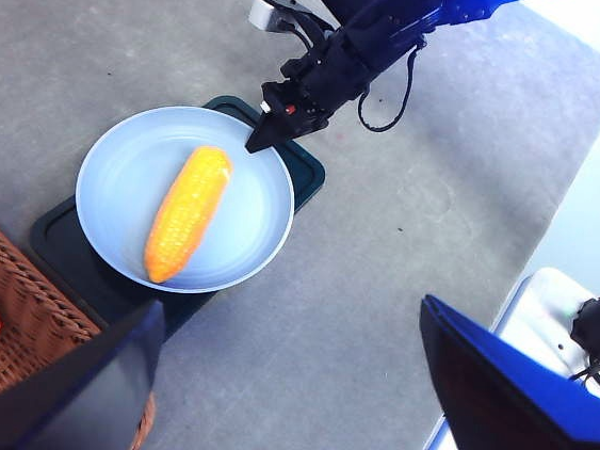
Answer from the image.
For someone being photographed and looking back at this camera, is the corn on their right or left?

Right

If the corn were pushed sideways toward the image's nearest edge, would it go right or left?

Left

